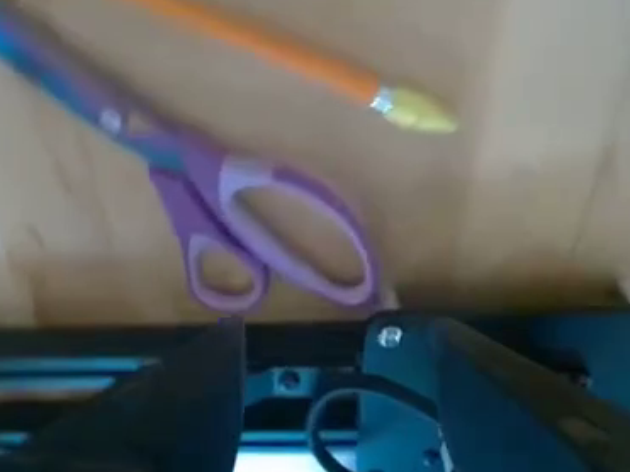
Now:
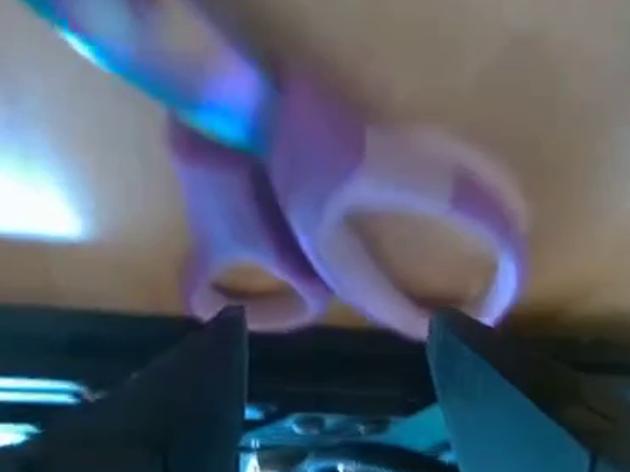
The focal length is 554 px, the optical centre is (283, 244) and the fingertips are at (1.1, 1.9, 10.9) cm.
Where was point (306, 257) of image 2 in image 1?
[236, 236]
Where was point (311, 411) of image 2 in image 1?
[287, 366]
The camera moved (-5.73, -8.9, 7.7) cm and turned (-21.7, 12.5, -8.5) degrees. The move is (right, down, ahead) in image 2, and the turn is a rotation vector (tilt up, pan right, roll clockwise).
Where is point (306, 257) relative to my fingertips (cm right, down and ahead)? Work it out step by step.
In image 1: (236, 236)
Lens distortion: small
Corrected for the turn = (236, 236) rotated by (21.7, -12.5, 8.5) degrees = (118, -10)
Shift in y = -10 − 257 = -267 px
Pixels from centre = -10 − 244 = -254 px
Depth = (focal length × move down − pixels from centre × move ahead) ÷ shift = (554 × (-8.9) − (-254) × 7.7) ÷ (-267) = (-4930.6 − (-1955.8)) ÷ (-267) = -2974.8 ÷ (-267) = 11.1 cm
Right of the camera = (x − centre x) × depth ÷ focal length = (306 − 283) × 11.1 ÷ 554 = 0.5 cm
Down from the camera = (y − centre y) × depth ÷ focal length = (257 − 244) × 11.1 ÷ 554 = 0.3 cm
Offset = (right, down, depth) − fingertips = (0.5, 0.3, 11.1) − (1.1, 1.9, 10.9) = (-0.6, -1.6, 0.2) cm
Between the fingers? maybe
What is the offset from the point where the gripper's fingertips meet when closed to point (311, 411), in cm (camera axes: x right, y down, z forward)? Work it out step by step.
In image 1: (287, 366)
Lens distortion: small
Corrected for the turn = (287, 366) rotated by (21.7, -12.5, 8.5) degrees = (161, 144)
Shift in y = 144 − 411 = -267 px
Pixels from centre = 144 − 244 = -100 px
Depth = (focal length × move down − pixels from centre × move ahead) ÷ shift = (554 × (-8.9) − (-100) × 7.7) ÷ (-267) = (-4930.6 − (-770)) ÷ (-267) = -4160.6 ÷ (-267) = 15.6 cm
Right of the camera = (x − centre x) × depth ÷ focal length = (311 − 283) × 15.6 ÷ 554 = 0.8 cm
Down from the camera = (y − centre y) × depth ÷ focal length = (411 − 244) × 15.6 ÷ 554 = 4.7 cm
Offset = (right, down, depth) − fingertips = (0.8, 4.7, 15.6) − (1.1, 1.9, 10.9) = (-0.3, 2.8, 4.7) cm
Between the fingers? no
